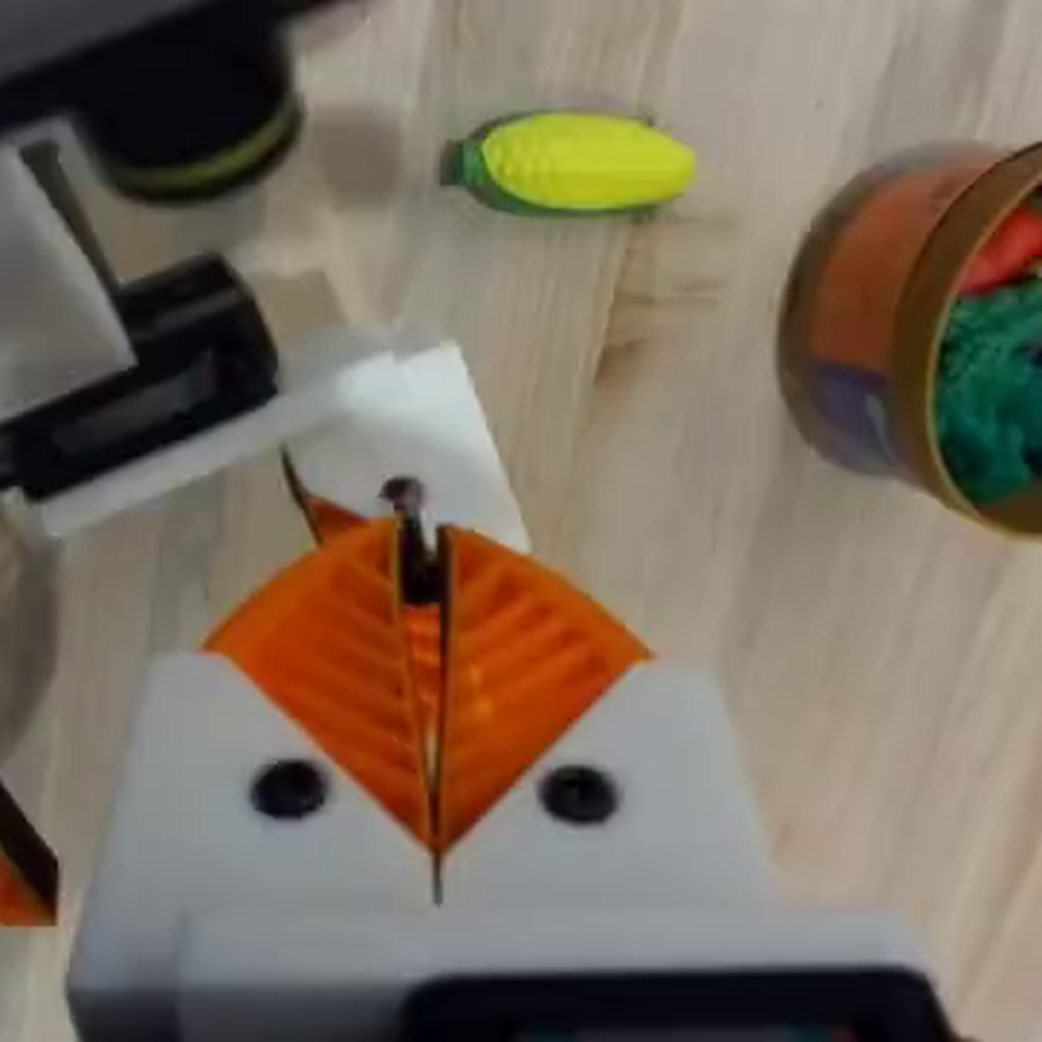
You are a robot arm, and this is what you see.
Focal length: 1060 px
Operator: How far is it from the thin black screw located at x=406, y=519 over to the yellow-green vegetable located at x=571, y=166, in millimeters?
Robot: 213 millimeters
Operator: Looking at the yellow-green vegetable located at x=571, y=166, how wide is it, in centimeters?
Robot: 3.4 centimeters
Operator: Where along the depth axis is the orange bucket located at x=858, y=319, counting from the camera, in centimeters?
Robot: 37.7 centimeters
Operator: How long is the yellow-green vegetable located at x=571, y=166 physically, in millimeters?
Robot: 89 millimeters
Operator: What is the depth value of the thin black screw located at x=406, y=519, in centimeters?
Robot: 19.1 centimeters
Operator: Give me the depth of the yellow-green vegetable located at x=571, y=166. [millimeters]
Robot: 359 millimeters
